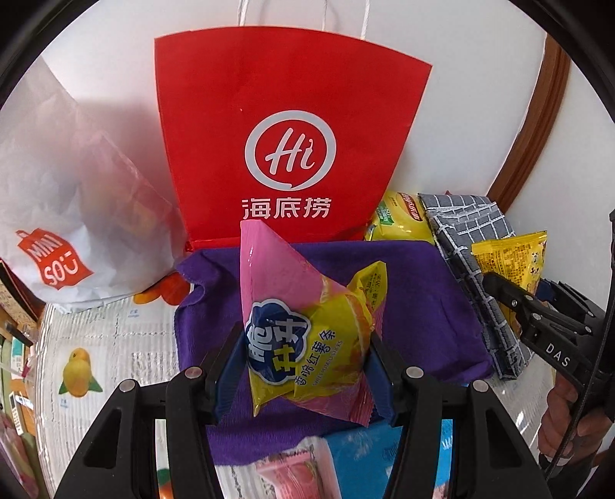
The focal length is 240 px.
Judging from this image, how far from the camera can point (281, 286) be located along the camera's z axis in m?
0.091

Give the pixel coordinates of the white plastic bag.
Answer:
(77,215)

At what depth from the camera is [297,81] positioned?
0.462ft

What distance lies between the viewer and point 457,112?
0.921 feet

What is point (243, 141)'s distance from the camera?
17.6cm

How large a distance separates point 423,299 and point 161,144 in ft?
1.301

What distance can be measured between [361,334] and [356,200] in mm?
193

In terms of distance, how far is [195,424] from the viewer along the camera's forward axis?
50mm

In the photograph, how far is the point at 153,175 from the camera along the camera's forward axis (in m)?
0.252

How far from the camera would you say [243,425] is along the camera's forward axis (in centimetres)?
16.0

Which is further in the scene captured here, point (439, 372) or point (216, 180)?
point (439, 372)

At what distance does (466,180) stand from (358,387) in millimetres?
536

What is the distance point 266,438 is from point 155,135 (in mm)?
341

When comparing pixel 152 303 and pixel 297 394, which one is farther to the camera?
pixel 152 303

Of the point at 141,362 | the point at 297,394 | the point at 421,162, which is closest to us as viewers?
the point at 297,394

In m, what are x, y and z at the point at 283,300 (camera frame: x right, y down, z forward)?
(-0.007, 0.013, 0.090)

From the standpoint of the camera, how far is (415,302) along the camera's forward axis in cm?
28.5

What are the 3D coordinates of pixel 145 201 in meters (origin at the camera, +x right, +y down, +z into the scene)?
(-0.172, -0.071, 0.209)
